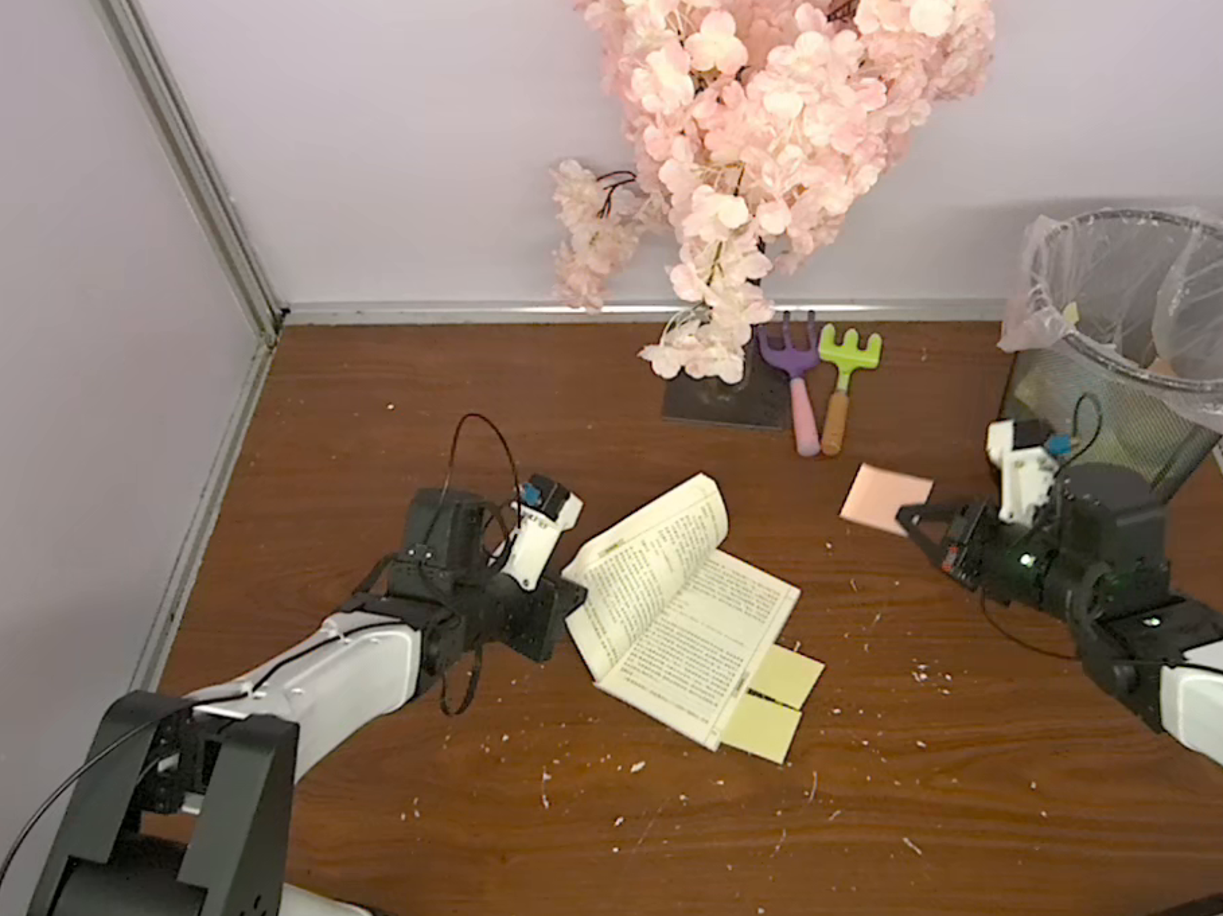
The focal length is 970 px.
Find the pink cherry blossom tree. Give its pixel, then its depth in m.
(748, 63), 0.674 m
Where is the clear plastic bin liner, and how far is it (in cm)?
(1186, 310), 95.7 cm
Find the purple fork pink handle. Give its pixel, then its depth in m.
(791, 358), 1.184 m
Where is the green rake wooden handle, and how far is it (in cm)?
(846, 354), 117.8 cm
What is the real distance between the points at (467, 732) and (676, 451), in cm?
37.5
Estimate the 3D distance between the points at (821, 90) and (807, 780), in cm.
59.0
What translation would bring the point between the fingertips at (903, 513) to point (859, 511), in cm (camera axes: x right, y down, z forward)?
-3.2, 0.3, 3.4
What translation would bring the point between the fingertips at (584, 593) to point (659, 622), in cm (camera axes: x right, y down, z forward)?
7.1, 3.5, 3.6
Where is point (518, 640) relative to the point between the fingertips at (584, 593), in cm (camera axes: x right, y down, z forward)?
-4.8, 2.3, -8.8
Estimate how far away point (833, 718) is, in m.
0.900
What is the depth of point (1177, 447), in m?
0.886
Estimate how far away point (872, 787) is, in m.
0.864
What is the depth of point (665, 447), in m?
1.110
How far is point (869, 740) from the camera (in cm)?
88.7
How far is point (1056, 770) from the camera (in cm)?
87.1
